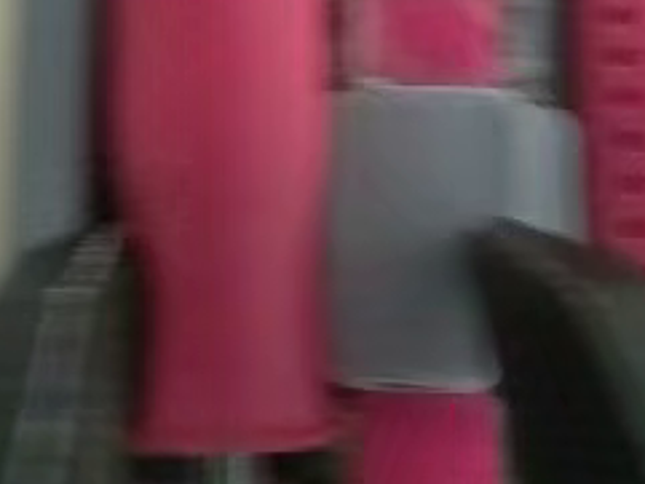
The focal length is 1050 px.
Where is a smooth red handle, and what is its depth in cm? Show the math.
Position in the image: (220, 60)
Edges: (108, 36), (324, 35)
Size in the image = √((324 − 108)² + (36 − 35)²) = 216 px
Real size ≈ 2.2 cm
Depth = focal length × real size / size in the image = 1050 × 2.2 / 216 = 10.7 cm
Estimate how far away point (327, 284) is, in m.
0.101
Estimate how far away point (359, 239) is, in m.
0.101
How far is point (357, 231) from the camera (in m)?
0.102
